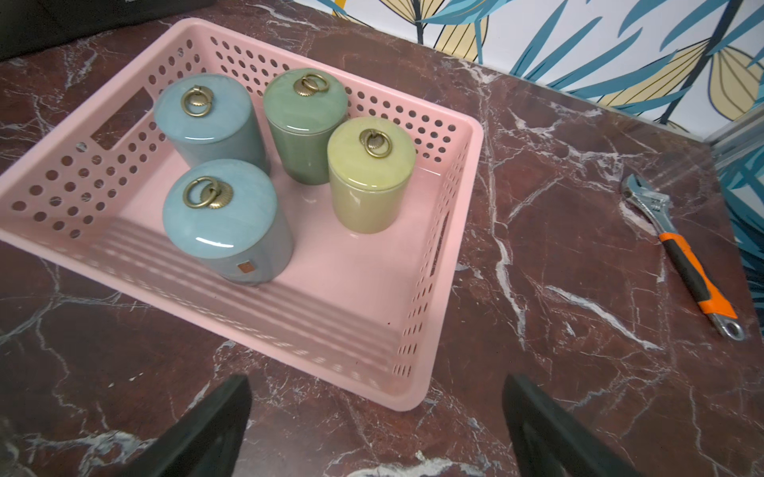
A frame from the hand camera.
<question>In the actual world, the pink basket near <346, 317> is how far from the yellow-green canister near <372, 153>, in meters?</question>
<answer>roughly 0.147m</answer>
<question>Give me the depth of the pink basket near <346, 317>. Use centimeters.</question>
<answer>Around 26.4cm.</answer>
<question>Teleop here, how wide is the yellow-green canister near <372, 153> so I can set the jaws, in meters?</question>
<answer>0.072m wide.</answer>
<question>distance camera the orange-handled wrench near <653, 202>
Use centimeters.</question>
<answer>35.3cm or so.</answer>
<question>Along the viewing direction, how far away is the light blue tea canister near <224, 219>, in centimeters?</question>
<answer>Depth: 19.1cm.</answer>
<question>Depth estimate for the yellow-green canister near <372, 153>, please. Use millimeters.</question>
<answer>223mm, roughly.</answer>
